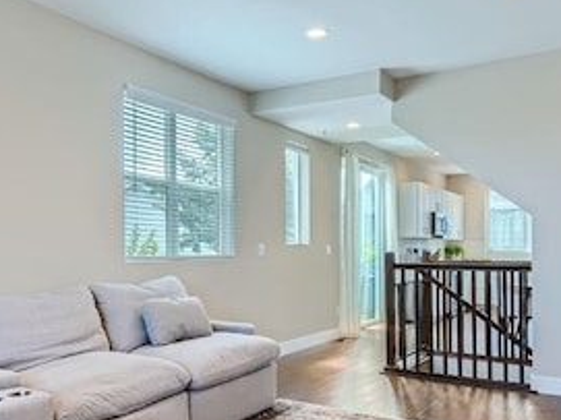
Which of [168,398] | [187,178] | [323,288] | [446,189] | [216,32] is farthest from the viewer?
[446,189]

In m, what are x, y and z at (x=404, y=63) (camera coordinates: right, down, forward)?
(0.96, -1.15, 4.81)

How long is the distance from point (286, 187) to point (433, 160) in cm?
405

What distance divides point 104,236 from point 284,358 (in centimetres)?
249

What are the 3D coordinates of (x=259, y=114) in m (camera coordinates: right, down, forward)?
(-0.23, -0.89, 5.58)

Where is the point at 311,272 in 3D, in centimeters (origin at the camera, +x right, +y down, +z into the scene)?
(32, 71, 641)

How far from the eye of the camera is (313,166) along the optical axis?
6616 mm

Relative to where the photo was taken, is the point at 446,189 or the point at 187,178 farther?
the point at 446,189

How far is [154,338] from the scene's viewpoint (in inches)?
138

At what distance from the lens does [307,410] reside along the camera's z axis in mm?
3775

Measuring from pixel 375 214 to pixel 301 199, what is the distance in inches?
83.9

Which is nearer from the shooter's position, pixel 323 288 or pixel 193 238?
pixel 193 238

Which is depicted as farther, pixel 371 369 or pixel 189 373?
pixel 371 369

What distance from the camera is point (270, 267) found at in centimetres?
570

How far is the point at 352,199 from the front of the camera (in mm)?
7354

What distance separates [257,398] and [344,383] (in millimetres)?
1191

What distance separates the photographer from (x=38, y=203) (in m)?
3.43

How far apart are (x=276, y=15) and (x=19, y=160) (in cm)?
182

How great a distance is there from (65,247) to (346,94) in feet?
8.93

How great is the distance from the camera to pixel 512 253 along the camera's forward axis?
10.5 meters

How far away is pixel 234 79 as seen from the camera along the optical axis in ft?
16.8

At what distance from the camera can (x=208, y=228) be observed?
4.93m

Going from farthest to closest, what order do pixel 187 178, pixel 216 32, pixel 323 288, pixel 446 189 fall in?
pixel 446 189 > pixel 323 288 > pixel 187 178 > pixel 216 32
